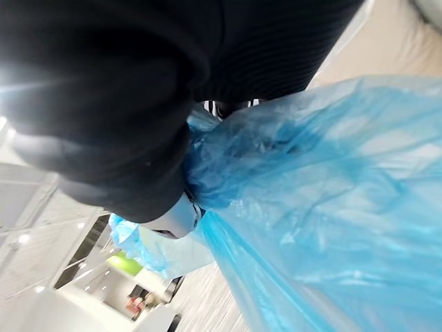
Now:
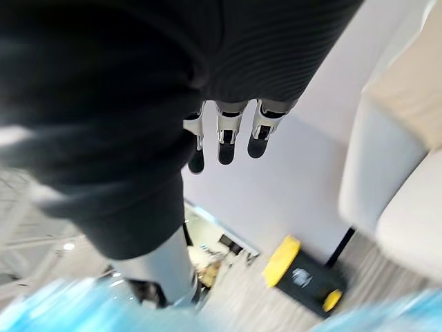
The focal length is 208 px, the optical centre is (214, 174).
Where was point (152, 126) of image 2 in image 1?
on the gripper
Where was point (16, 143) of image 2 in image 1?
moved
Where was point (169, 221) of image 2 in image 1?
on the gripper
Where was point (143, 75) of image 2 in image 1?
on the gripper
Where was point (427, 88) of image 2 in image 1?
[376, 64]
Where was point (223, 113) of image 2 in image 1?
on the gripper
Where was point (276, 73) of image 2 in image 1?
on the gripper
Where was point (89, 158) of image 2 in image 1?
on the gripper
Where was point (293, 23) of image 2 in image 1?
on the gripper
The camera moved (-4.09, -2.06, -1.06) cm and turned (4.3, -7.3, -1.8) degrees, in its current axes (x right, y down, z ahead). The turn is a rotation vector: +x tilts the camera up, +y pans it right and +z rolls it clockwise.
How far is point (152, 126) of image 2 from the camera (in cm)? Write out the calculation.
Same point in image 1: it moves with the camera, so can't triangulate
Estimated depth ≈ 5.5 cm
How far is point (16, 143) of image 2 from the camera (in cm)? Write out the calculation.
Same point in image 1: it moved, so can't triangulate
Estimated depth ≈ 4.6 cm
